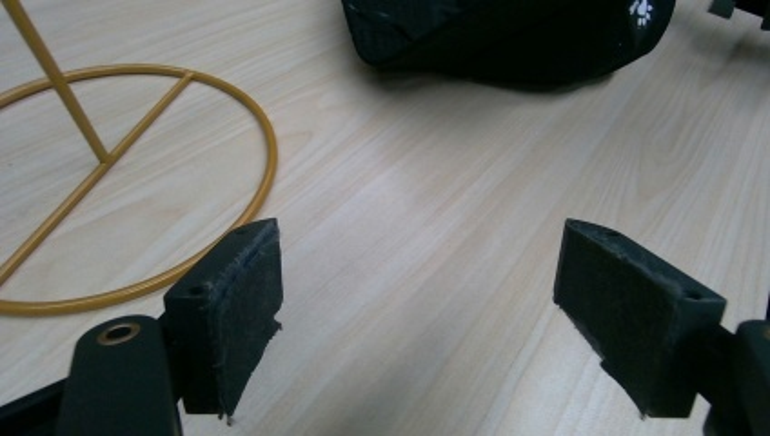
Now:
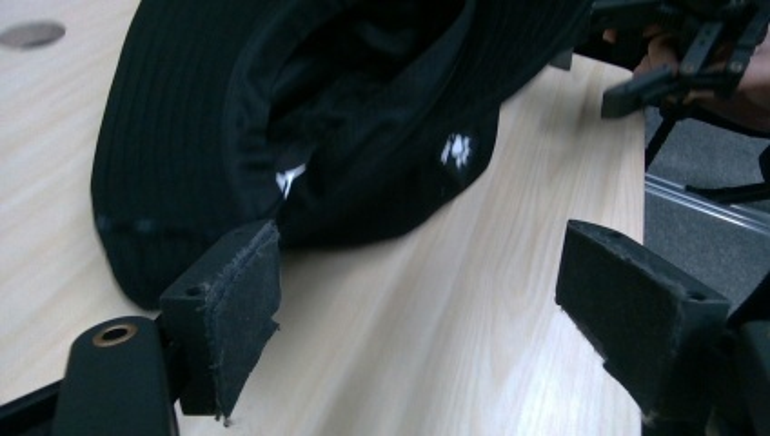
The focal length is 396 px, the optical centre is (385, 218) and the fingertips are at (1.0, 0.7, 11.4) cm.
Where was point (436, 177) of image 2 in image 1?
[619, 28]
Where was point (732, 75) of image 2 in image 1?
out of view
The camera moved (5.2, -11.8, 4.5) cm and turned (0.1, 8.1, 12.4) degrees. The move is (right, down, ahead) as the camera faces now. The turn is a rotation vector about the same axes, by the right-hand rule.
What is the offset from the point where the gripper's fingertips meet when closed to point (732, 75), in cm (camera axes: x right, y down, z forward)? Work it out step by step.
In image 1: out of view, so can't triangulate
Estimated depth ≈ 23.4 cm
Right of the camera ≈ 20.8 cm
Down from the camera ≈ -8.5 cm
From the fingertips = (right, down, depth) - fingertips = (20.8, -8.5, 23.4) - (1.0, 0.7, 11.4) = (19.8, -9.2, 12.0) cm
If I closed now, would that point be between the fingertips? no
